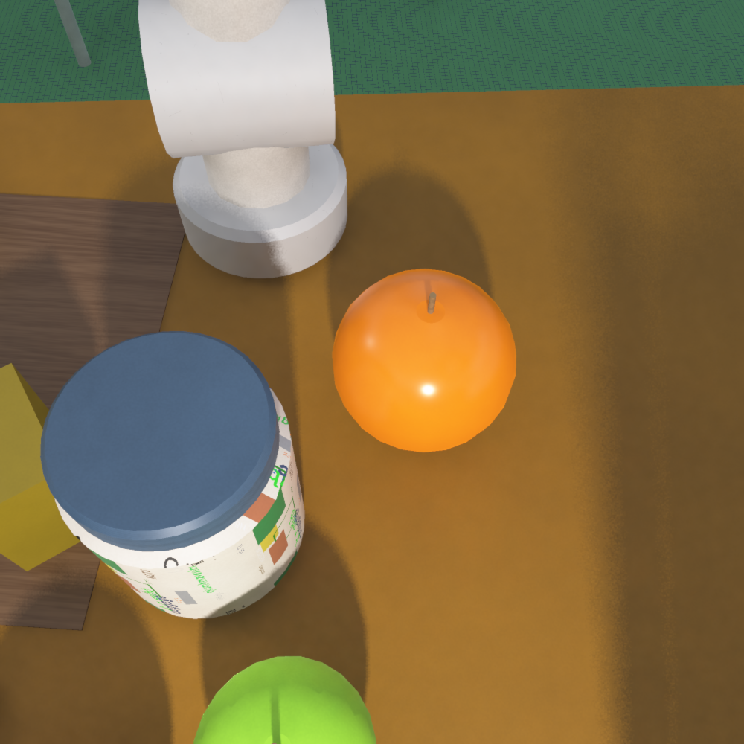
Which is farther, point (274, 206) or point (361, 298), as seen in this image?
point (274, 206)

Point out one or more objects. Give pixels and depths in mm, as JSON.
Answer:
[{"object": "jar", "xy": [177, 472], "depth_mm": 211}]

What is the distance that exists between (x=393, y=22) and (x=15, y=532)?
170.3 cm

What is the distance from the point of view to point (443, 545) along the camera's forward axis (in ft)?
0.98

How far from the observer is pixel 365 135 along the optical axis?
425 mm

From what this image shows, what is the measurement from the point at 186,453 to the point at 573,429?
187mm

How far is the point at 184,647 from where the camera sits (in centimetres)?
27.6

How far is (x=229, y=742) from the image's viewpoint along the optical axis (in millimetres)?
213

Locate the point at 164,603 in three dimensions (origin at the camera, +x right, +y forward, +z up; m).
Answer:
(-0.075, 0.258, -0.084)

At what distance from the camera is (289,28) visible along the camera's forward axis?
0.28 meters

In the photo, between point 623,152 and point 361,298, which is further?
point 623,152

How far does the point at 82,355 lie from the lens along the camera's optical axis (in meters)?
0.34

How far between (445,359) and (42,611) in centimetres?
18.7

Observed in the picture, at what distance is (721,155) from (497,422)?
232mm

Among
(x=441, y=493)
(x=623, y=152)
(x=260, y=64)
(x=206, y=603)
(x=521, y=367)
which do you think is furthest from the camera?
(x=623, y=152)

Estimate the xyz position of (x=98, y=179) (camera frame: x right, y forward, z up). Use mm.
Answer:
(-155, 403, 109)

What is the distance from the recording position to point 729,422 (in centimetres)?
33.0

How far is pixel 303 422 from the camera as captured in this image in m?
0.33
